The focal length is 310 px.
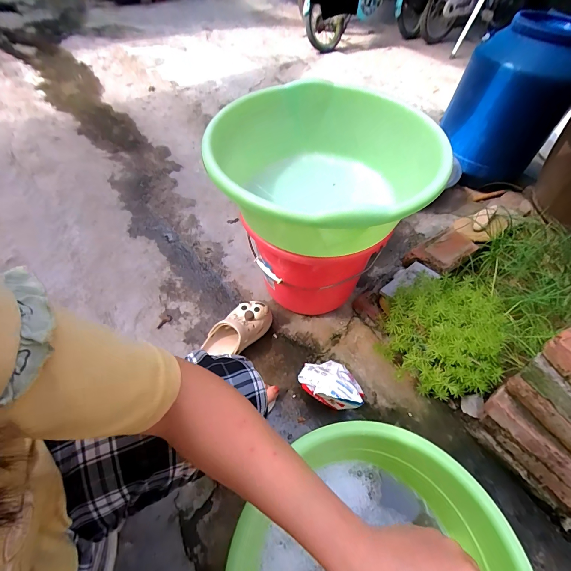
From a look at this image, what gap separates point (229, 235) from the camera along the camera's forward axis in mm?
1149

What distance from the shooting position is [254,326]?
84.8 cm

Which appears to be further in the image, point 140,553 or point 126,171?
point 126,171

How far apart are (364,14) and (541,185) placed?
1287 millimetres

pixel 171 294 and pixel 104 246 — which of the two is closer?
pixel 171 294

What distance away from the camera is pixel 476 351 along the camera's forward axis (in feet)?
2.164

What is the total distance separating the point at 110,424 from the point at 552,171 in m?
1.367

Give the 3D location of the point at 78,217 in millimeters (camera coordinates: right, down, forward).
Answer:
(-812, -266, 1221)

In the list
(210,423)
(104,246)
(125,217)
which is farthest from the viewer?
(125,217)

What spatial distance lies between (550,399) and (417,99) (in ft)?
5.255

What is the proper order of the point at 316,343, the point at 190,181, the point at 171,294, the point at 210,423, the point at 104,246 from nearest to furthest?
the point at 210,423, the point at 316,343, the point at 171,294, the point at 104,246, the point at 190,181

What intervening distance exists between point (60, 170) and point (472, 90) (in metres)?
1.764

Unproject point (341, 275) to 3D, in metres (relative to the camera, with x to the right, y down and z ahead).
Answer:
(0.129, -0.023, 0.715)

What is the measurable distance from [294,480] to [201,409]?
95 mm

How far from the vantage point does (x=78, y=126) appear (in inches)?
73.36

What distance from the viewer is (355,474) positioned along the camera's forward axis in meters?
0.646

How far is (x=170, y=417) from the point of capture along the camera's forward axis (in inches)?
10.59

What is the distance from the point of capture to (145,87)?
6.747ft

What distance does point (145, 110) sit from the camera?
1876mm

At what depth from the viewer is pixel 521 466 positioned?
681 mm

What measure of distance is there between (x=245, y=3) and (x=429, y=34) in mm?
1107

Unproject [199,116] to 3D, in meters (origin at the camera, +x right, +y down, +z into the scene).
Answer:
(-0.425, -0.832, 1.536)

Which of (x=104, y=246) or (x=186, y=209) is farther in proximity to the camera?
(x=186, y=209)
